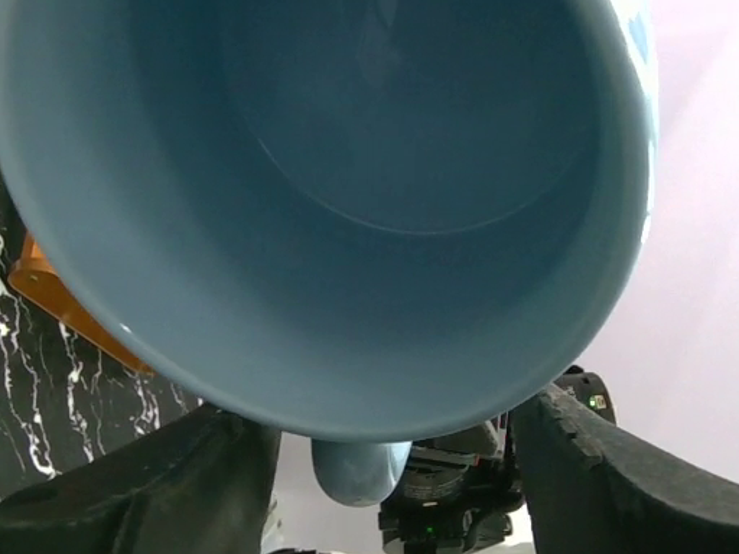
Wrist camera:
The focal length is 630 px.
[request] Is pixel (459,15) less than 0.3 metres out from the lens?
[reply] Yep.
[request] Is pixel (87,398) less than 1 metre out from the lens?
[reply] Yep.
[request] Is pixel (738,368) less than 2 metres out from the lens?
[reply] Yep.
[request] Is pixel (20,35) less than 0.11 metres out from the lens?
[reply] Yep.
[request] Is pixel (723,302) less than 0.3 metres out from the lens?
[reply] Nope.
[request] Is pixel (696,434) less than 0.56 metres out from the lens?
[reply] Nope.
